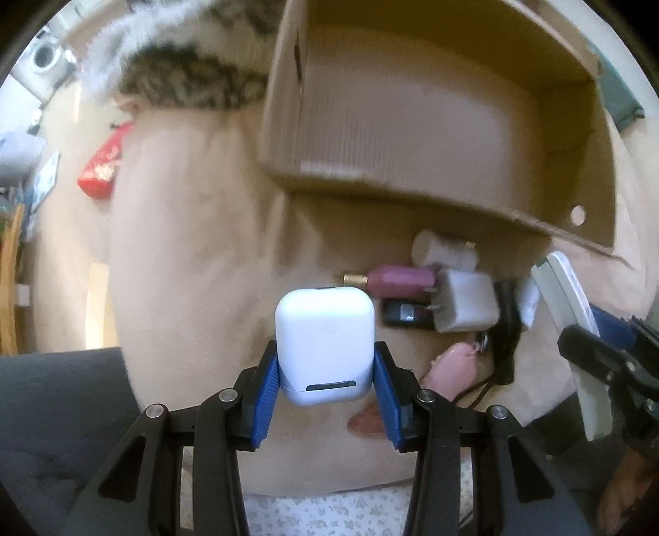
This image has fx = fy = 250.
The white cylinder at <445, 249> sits 0.15 m from the camera.
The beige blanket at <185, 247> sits 0.15 m from the camera.
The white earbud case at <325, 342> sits 0.09 m from the camera.
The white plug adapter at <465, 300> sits 0.14 m from the camera.
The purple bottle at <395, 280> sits 0.15 m from the camera.
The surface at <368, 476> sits 0.14 m from the camera.
